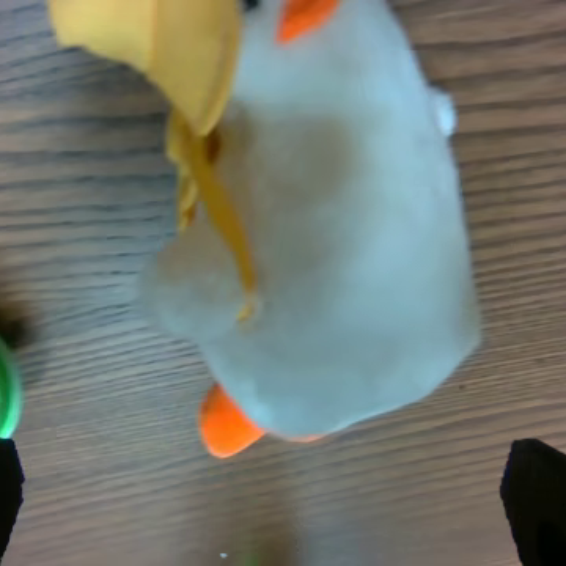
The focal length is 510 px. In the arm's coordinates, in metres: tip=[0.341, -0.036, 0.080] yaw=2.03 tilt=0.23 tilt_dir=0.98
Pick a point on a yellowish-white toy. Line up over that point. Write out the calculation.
Yellowish-white toy: pixel (308, 280)
Going straight down, the gripper lands at: (243, 392)
Offset right in the image ≈ 0.014 m
Offset up in the image ≈ 0.026 m
Image right, in the arm's axes = (cos(yaw), sin(yaw)) = (cos(2.03), sin(2.03)) = (-0.443, 0.896)
Image up, in the arm's axes = (-sin(yaw), cos(yaw)) = (-0.896, -0.443)
Move = offset right × image right + offset up × image up = 0.014 × (-0.443, 0.896) + 0.026 × (-0.896, -0.443) = (-0.029, 0.001) m
Target = tip + move = (0.341, -0.036) + (-0.029, 0.001) = (0.312, -0.035) m
Length of the move = √((-0.029)² + 0.001²) = 0.029 m
Already lined up (within 0.02 m)? 0.029 ≥ 0.02, so no
